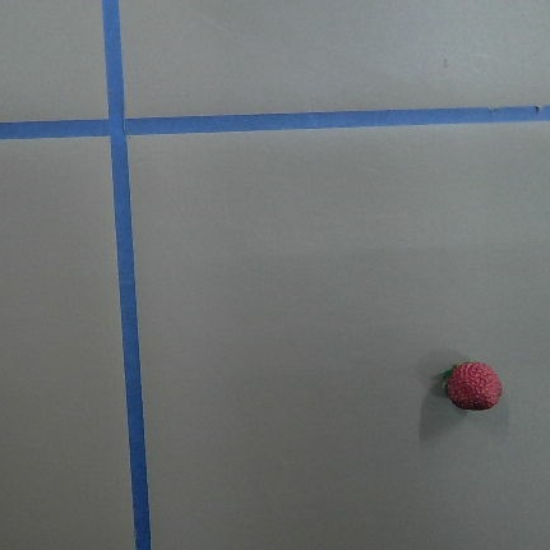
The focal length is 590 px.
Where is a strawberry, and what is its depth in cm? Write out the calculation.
Pixel: (474, 388)
Endpoints: (468, 362), (478, 410)
Size in the image = sqrt((478 - 468)^2 + (410 - 362)^2) = 49 px
True size: about 3.0 cm
Distance = focal length * true size / size in the image = 590 * 3.0 / 49 = 36.1 cm
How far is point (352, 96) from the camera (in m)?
0.364
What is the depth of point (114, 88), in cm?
35.3
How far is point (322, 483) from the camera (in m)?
0.379
